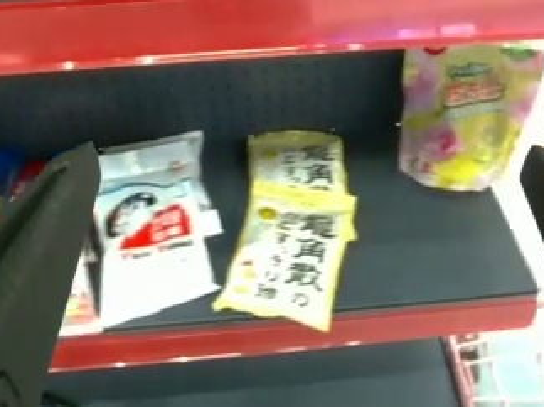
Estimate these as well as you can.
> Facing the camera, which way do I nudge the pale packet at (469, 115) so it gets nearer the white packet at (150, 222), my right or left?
Right
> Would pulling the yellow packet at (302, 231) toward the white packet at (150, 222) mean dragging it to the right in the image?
No
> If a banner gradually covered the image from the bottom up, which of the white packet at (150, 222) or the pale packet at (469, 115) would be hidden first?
The white packet
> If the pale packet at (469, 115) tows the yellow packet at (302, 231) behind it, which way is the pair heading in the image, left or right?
Right
